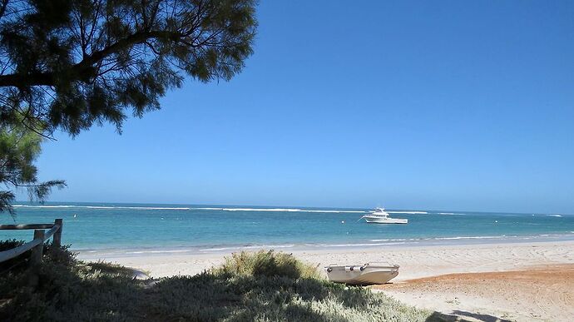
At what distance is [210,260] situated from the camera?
59.7 feet

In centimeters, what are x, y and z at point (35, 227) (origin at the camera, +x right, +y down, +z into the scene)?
(-419, 111, 704)

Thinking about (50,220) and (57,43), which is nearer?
(57,43)

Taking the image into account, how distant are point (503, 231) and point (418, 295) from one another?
4620cm

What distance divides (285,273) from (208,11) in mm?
4551

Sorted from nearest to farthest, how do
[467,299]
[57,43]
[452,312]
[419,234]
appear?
[57,43] → [452,312] → [467,299] → [419,234]

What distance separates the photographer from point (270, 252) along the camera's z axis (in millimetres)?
7695

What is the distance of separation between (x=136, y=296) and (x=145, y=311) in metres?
0.58

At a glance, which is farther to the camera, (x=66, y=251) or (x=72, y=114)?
(x=66, y=251)

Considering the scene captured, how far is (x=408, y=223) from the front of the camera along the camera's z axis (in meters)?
66.5

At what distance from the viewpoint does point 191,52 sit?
4.89 meters

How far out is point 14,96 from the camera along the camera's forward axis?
4410mm

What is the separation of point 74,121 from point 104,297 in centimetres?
204

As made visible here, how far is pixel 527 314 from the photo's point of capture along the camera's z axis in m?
7.52

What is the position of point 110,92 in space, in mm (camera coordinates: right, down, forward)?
(-1961, -757, 4688)

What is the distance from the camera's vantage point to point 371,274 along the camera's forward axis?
11.4m

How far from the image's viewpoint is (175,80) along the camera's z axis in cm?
494

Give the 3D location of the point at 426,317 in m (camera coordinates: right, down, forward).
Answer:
(1.72, 1.93, 5.23)

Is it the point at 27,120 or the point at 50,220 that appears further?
the point at 50,220

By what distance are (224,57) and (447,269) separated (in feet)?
47.1

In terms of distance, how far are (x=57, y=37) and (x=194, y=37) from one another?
147 cm

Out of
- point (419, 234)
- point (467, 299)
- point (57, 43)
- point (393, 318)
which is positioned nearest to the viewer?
point (57, 43)

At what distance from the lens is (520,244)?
2997cm
